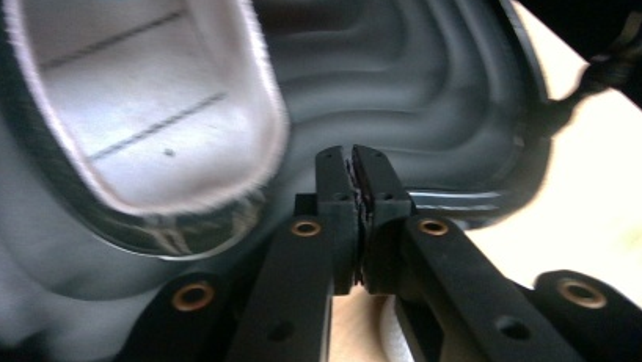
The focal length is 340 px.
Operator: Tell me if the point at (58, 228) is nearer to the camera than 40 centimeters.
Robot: Yes
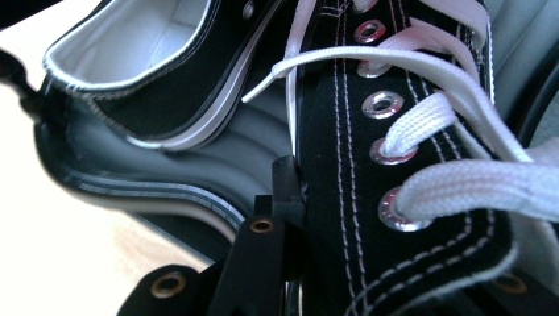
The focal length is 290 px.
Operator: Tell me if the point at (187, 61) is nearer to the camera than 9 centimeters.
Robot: No
